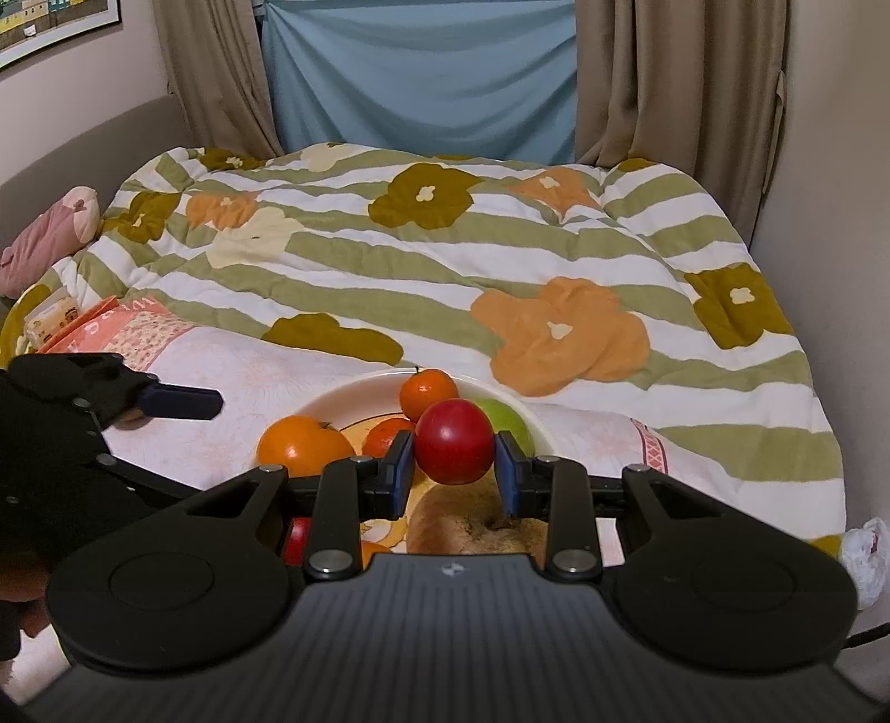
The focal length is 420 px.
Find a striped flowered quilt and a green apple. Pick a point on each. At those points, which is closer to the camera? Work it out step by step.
Striped flowered quilt: at (579, 287), depth ≈ 66.5 cm
Green apple: at (505, 417), depth ≈ 22.6 cm
Comparison: 22.6 < 66.5
Answer: green apple
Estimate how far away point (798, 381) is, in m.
0.43
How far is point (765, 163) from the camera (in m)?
0.86
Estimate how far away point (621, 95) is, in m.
0.84
